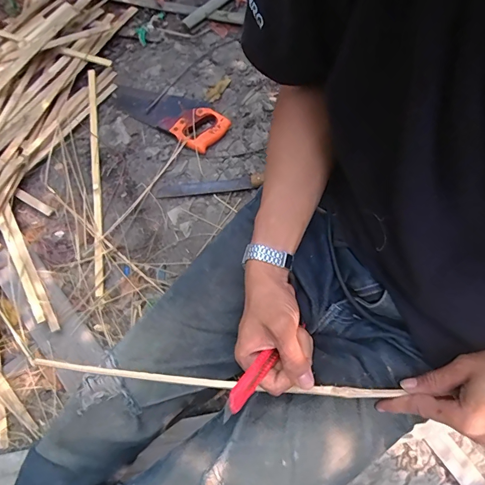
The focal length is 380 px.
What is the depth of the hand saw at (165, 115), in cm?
95.1
